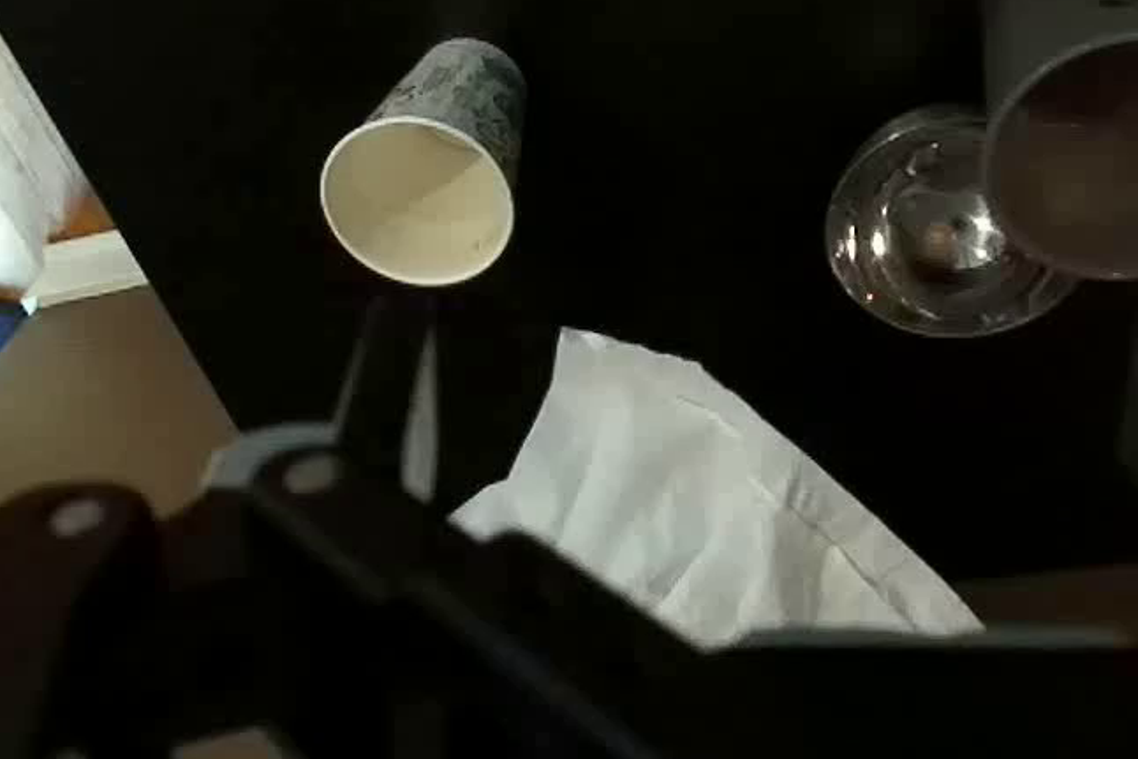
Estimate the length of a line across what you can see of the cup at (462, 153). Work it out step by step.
Real size ≈ 11.4 cm
Opposite edges: (359, 259), (524, 91)
Size in the image = √((524 - 359)² + (259 - 91)²) = 235 px
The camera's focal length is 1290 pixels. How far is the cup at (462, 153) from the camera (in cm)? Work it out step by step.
Depth = focal length × real size / size in the image = 1290 × 11.4 / 235 = 62.6 cm
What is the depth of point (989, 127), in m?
0.45
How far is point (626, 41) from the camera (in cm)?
64.0
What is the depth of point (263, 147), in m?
0.71
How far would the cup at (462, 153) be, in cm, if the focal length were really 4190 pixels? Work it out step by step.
Depth = focal length × real size / size in the image = 4190 × 11.4 / 235 = 203.3 cm
